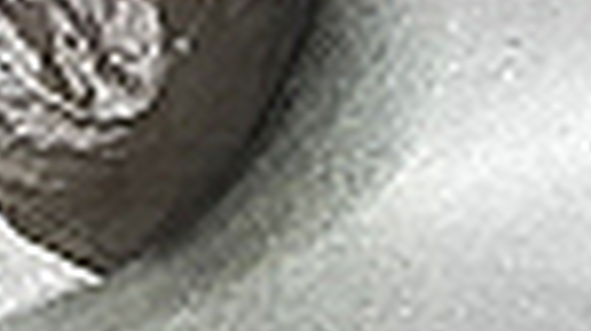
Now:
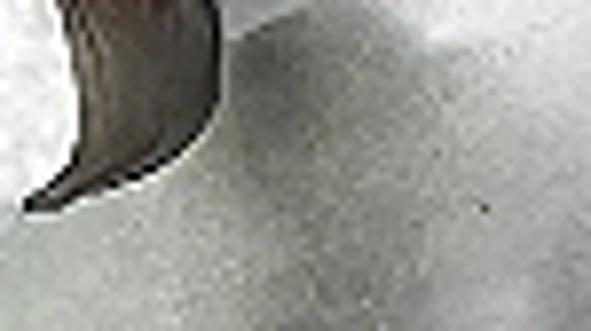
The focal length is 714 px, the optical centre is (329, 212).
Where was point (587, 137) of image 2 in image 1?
[432, 301]
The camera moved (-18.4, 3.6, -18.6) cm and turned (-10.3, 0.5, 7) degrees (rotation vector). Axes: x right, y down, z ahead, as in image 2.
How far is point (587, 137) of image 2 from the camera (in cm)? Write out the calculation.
Same point in image 1: (432, 301)
Lens distortion: small
Corrected for the turn = (432, 301) rotated by (10.3, -0.5, -7) degrees = (427, 160)
Shift in x = 427 - 587 = -160 px
Pixels from centre = 427 - 329 = 98 px
Depth = (focal length · move right - pixels from centre · move ahead) / shift = (714 · (-18.4) - 98 · (-18.6)) / (-160) = (-13137.6 - (-1822.8)) / (-160) = -11314.8 / (-160) = 70.7 cm
